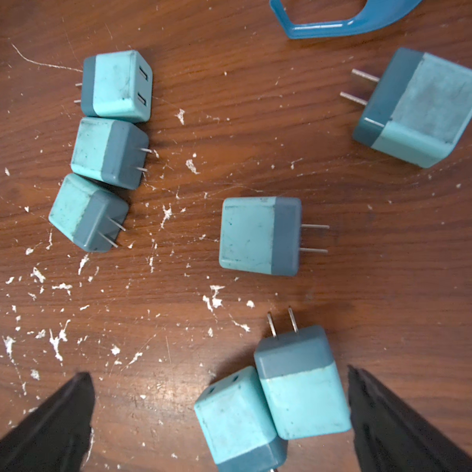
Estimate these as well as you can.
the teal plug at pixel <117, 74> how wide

52 mm.

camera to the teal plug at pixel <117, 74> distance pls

190 mm.

